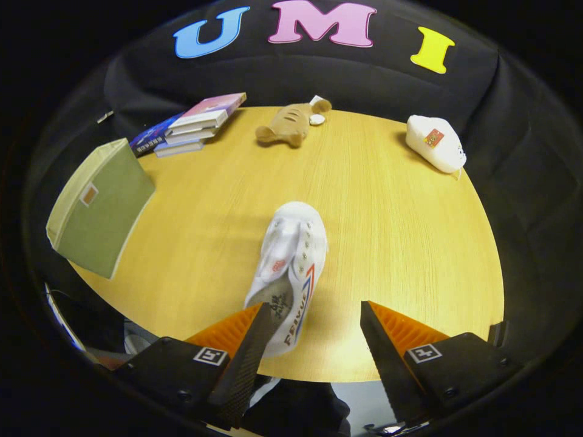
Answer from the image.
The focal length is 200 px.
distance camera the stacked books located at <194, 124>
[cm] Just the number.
42.0

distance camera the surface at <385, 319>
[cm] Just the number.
10.1

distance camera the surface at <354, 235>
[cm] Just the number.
30.7

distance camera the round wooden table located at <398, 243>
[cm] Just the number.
29.2

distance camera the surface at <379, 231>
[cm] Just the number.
30.8

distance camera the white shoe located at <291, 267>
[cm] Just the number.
21.8

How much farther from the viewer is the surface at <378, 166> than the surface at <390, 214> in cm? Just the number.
7.9

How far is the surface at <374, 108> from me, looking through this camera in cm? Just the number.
61.1

